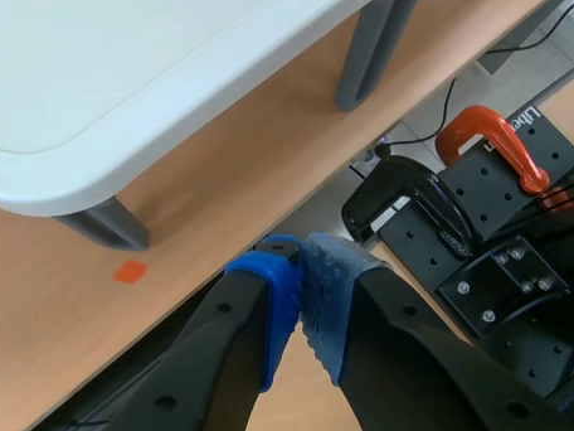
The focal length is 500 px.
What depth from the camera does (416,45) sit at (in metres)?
0.502

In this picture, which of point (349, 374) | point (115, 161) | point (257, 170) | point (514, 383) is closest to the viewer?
point (514, 383)

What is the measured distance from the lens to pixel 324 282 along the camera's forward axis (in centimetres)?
12.0

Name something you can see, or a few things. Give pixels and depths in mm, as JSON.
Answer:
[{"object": "table", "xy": [103, 54], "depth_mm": 236}]

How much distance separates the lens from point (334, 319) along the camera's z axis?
11.6cm

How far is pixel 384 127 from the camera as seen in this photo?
48.4cm

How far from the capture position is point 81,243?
44.1 centimetres

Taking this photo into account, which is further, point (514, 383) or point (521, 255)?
point (521, 255)

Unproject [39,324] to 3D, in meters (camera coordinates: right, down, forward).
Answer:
(-0.221, 0.097, 0.424)

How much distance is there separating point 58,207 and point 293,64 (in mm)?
317

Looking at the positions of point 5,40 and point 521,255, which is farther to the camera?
point 521,255

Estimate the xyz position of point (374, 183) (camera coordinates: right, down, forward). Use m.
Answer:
(0.084, -0.031, 0.489)

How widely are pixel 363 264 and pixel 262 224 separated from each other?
34.6 centimetres

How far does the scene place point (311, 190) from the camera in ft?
1.532

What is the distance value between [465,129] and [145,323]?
348 millimetres

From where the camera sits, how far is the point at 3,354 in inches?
16.39

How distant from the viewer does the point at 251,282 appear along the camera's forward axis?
104 mm

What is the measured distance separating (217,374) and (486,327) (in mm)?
390
